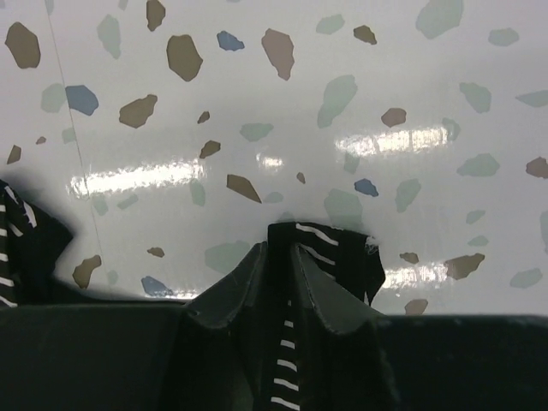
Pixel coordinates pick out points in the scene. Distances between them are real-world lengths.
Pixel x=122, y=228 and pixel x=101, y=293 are 35 mm apart.
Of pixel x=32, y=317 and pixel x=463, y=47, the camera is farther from pixel x=463, y=47.
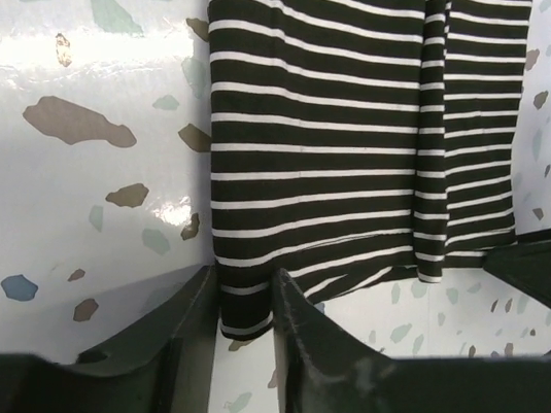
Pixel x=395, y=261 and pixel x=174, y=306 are 131 mm apart.
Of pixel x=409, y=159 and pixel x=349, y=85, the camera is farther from pixel x=409, y=159.
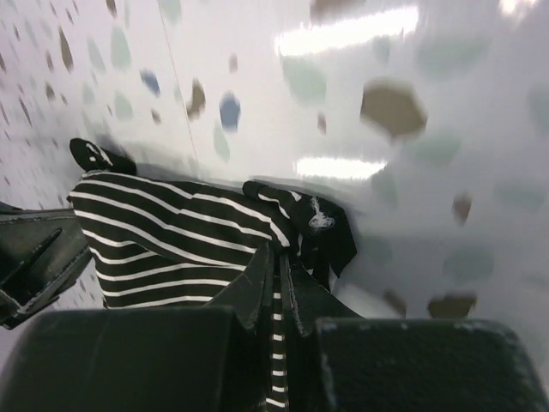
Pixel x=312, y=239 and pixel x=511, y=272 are 63 mm apart.
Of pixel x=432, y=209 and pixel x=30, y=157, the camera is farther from pixel x=30, y=157.
